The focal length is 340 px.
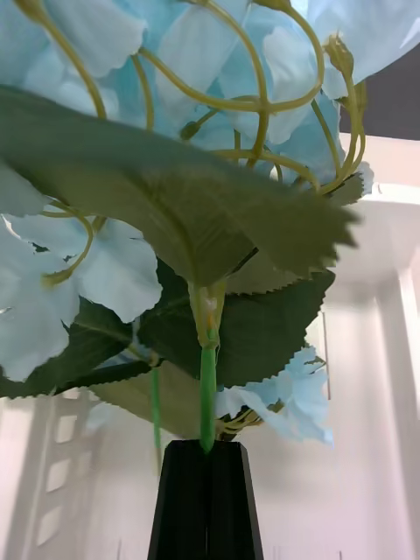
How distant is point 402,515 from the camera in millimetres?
257

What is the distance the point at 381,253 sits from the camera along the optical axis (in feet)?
0.903

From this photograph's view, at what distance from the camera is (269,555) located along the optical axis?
0.247 metres

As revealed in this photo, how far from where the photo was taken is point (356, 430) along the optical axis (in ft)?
0.913

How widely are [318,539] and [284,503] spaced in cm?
3.3

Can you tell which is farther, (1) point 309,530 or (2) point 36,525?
(1) point 309,530

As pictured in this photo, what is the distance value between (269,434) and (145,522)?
113mm

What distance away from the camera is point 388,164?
1.241ft

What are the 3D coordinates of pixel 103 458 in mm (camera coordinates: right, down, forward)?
(-81, 140, 265)

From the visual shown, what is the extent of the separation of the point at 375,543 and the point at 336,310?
0.588 feet

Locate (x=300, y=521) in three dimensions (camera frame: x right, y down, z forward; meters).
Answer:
(0.069, 0.181, 0.255)

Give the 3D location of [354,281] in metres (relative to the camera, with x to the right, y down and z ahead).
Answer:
(0.137, 0.001, 0.320)

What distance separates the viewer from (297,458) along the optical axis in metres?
0.270

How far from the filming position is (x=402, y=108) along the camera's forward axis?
0.407 m

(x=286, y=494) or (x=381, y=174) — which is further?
(x=381, y=174)

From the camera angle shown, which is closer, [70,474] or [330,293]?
[70,474]

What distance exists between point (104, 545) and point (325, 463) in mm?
176

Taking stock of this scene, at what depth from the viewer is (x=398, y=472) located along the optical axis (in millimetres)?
267

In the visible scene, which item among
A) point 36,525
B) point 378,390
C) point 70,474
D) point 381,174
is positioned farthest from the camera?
point 381,174

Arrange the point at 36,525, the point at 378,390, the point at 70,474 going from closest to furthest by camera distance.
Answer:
the point at 36,525 < the point at 70,474 < the point at 378,390

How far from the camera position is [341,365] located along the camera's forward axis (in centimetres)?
29.7

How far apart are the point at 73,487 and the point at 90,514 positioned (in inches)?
1.12

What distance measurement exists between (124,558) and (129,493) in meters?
0.041
